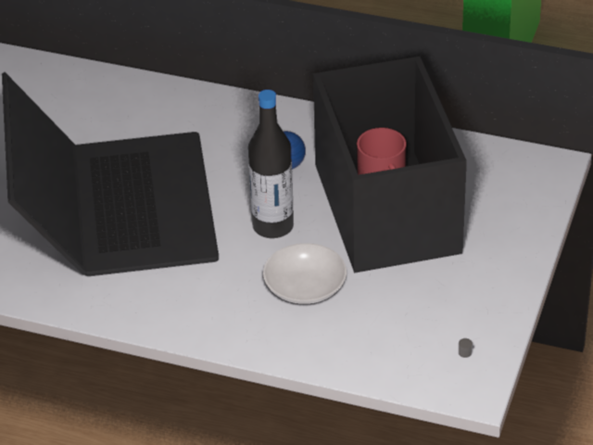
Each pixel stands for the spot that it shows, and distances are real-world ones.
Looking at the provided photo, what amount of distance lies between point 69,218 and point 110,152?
0.234 meters

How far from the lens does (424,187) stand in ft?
11.272

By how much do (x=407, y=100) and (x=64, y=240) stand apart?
26.94 inches

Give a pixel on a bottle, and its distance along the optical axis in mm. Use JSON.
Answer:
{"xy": [271, 173], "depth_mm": 3502}

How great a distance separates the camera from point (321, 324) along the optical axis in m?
3.444

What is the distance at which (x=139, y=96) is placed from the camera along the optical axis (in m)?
3.917

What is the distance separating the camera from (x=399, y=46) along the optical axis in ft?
12.606

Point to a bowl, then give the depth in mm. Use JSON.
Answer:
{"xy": [305, 273], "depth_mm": 3533}

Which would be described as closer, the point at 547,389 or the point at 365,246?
the point at 365,246

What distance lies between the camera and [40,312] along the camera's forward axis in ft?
11.425

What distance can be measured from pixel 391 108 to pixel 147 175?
0.471 m

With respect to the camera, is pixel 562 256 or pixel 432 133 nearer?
pixel 432 133

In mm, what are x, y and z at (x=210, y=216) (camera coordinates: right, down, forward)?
(-156, -11, 3637)

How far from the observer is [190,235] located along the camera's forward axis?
3600 mm

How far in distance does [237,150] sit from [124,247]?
13.40 inches

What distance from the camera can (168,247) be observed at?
11.739ft

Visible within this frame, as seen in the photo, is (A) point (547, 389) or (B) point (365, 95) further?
(A) point (547, 389)

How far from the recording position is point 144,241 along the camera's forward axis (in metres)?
3.591

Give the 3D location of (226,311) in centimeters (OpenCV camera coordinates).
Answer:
(-12.2, 15.4, 347.4)
